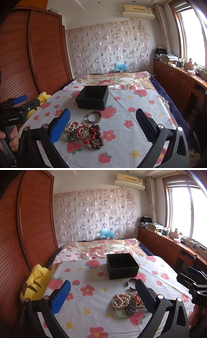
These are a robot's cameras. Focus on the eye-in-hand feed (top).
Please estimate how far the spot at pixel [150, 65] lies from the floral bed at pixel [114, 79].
~138 cm
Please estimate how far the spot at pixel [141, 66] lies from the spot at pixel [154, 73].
~45 cm
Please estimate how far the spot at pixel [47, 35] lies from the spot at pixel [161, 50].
~242 cm
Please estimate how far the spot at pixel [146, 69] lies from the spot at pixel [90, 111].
~220 cm
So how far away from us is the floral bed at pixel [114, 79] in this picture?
~137 cm
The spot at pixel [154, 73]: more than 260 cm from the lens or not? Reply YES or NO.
NO
